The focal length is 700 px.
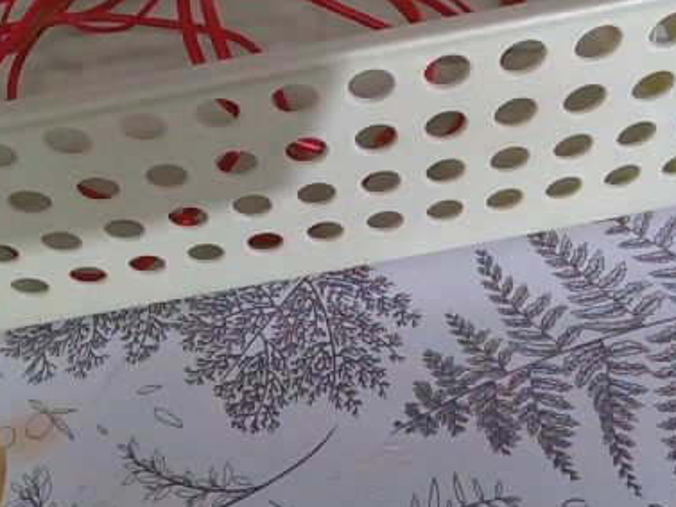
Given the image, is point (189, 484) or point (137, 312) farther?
point (137, 312)

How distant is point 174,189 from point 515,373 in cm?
9.0

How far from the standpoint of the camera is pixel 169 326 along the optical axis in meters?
0.189

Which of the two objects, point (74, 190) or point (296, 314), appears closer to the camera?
point (74, 190)

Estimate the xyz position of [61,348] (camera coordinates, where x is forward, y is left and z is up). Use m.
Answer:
(0.189, 0.074, -0.025)

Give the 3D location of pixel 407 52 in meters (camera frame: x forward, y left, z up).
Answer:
(0.123, -0.013, 0.036)

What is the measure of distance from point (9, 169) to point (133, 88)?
0.032m

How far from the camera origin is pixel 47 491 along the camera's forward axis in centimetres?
16.8

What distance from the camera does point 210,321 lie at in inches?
7.41

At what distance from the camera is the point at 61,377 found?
18.4 cm

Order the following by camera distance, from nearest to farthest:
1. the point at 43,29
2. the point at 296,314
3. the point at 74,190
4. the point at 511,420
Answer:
the point at 74,190
the point at 511,420
the point at 296,314
the point at 43,29

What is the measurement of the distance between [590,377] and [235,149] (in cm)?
9.8

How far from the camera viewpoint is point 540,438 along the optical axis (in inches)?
6.34

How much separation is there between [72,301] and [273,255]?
0.054 m

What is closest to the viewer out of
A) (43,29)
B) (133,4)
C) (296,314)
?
(296,314)

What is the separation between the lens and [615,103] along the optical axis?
0.478 ft

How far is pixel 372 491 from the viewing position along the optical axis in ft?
0.522

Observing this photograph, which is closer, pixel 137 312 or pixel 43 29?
pixel 137 312

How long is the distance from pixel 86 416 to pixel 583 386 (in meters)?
0.121

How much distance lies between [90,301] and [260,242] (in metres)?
0.048

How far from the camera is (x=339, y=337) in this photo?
181mm

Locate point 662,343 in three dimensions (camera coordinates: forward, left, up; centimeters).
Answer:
(17.0, -7.8, -2.1)

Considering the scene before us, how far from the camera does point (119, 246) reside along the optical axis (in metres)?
0.163
